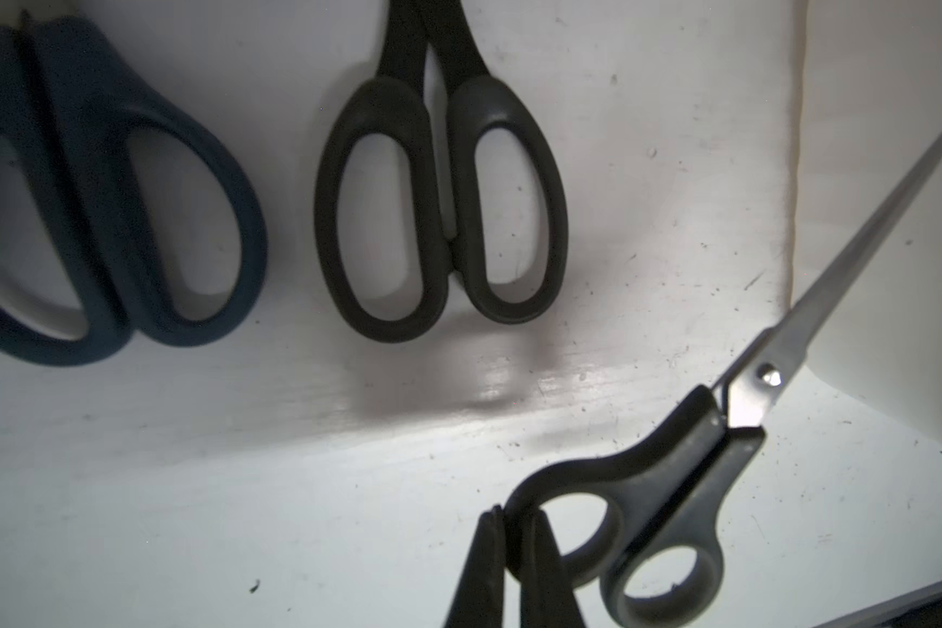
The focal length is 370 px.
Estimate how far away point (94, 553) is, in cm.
11.1
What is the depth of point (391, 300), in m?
0.11
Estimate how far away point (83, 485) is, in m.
0.10
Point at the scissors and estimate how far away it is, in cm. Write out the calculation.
Position in the image: (385, 109)
Edges: (316, 183), (548, 147)
Span in pixels = sqrt((548 - 316)^2 + (183 - 147)^2) = 235 px
True span ≈ 6.4 cm
Depth = focal length * true span / span in pixels = 370 * 6.4 / 235 = 10.1 cm
